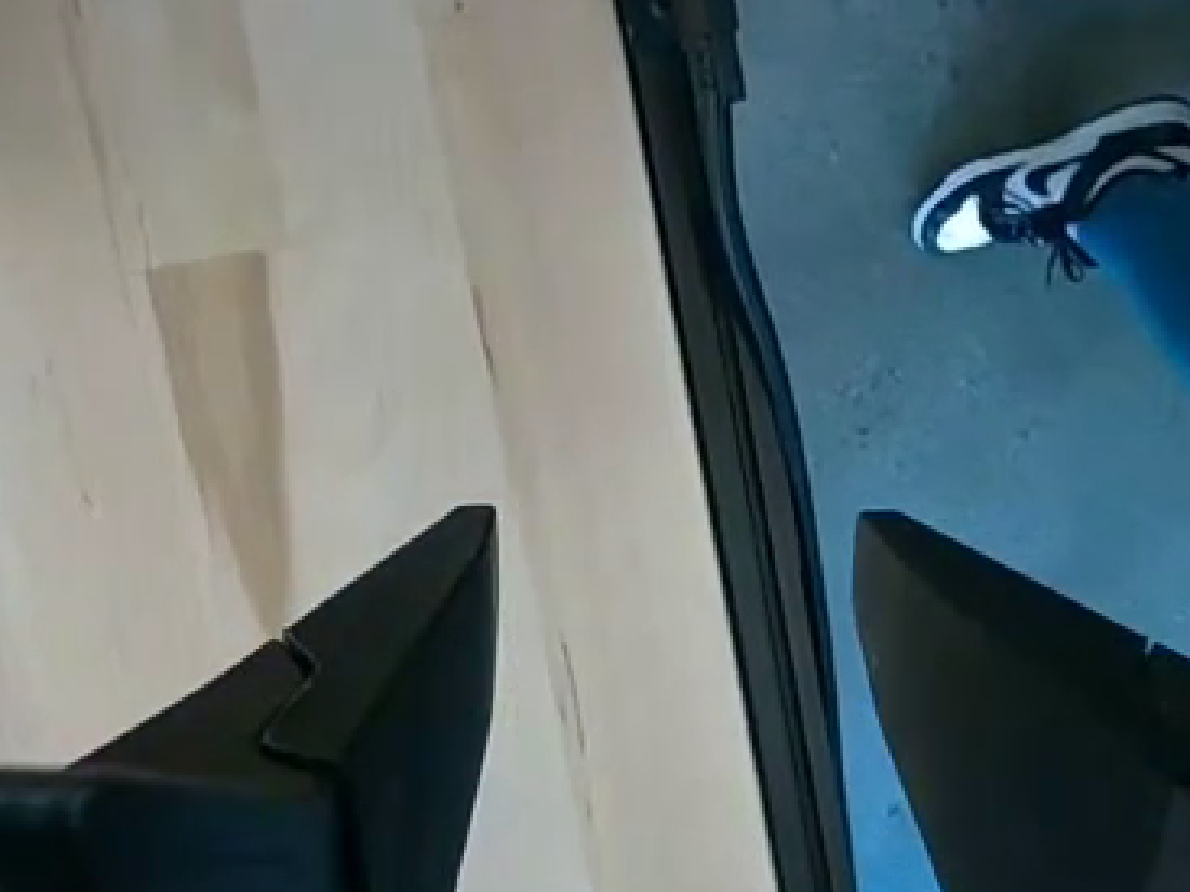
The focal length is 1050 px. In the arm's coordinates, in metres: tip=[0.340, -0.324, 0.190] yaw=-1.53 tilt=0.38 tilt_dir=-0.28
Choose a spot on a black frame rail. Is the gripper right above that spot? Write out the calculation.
Black frame rail: pixel (718, 442)
Going straight down, the gripper lands at: (539, 463)
Error right in the picture: about 0.049 m
Error up in the picture: about 0.005 m
Picture right, in the arm's axes = (cos(yaw), sin(yaw)) = (cos(-1.53), sin(-1.53)) = (0.041, -0.999)
Picture up, in the arm's axes = (-sin(yaw), cos(yaw)) = (0.999, 0.041)
Move = error right * picture right + error up * picture up = 0.049 * (0.041, -0.999) + 0.005 * (0.999, 0.041) = (0.007, -0.049) m
Target = tip + move = (0.340, -0.324) + (0.007, -0.049) = (0.347, -0.373) m
Length of the move = sqrt(0.007^2 + (-0.049)^2) = 0.049 m
Lined up (within 0.02 m)? 0.049 >= 0.02, so no
